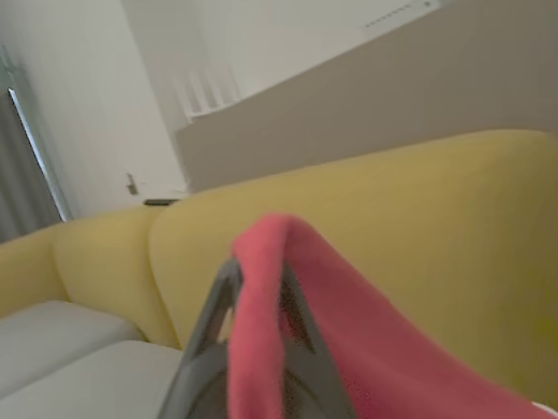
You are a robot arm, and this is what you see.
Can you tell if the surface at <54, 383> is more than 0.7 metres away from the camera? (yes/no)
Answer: yes
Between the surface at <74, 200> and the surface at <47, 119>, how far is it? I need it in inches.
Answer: approx. 19.0 inches
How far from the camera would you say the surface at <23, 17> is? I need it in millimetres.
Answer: approx. 2643 millimetres
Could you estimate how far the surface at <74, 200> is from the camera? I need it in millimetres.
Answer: approx. 3048 millimetres
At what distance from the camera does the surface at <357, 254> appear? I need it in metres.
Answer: approx. 0.821 metres
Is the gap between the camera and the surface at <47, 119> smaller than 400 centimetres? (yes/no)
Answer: yes
